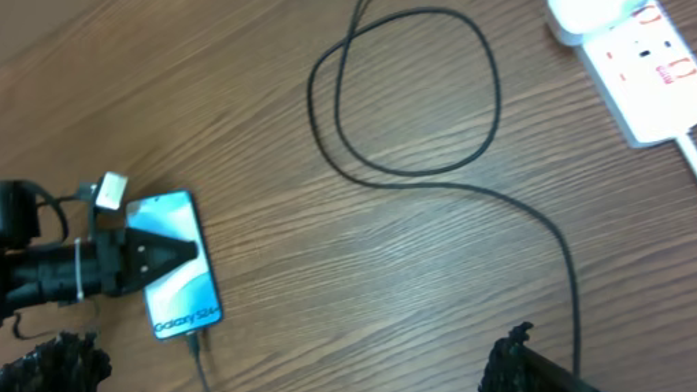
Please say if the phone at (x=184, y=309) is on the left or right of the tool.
Left, no doubt.
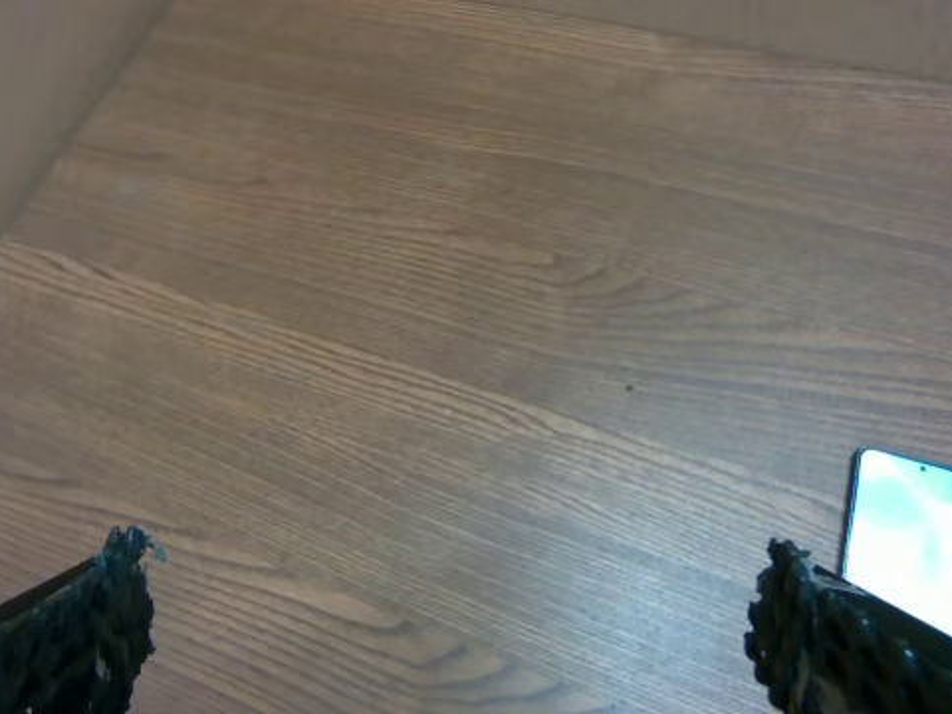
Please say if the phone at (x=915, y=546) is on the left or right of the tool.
Right, no doubt.
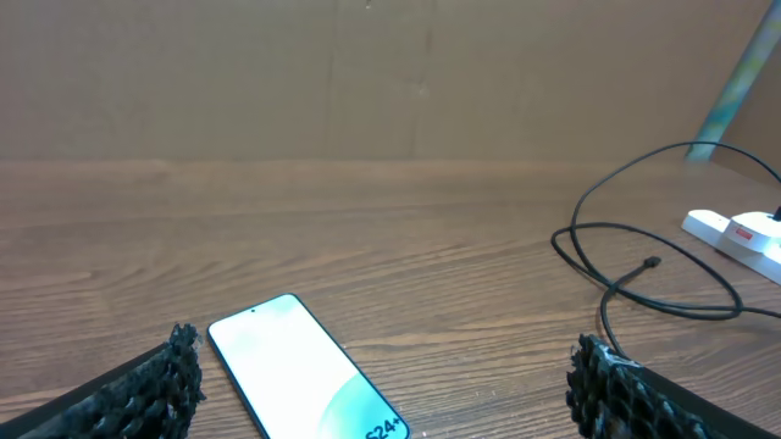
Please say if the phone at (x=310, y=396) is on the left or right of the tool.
Left, no doubt.
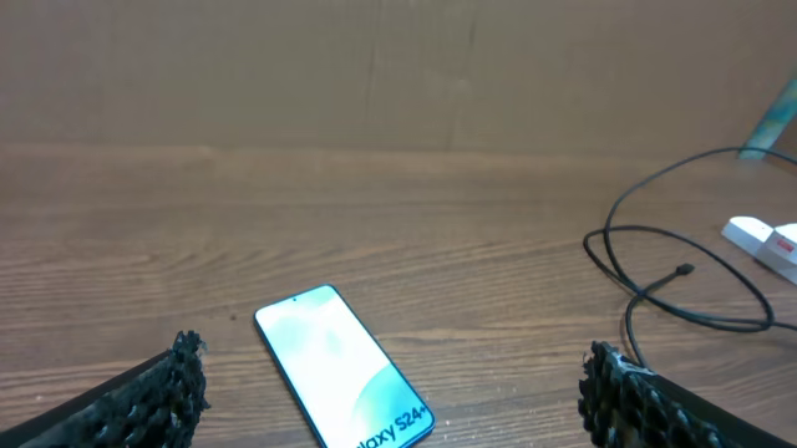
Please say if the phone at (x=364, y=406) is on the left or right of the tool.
Left, no doubt.
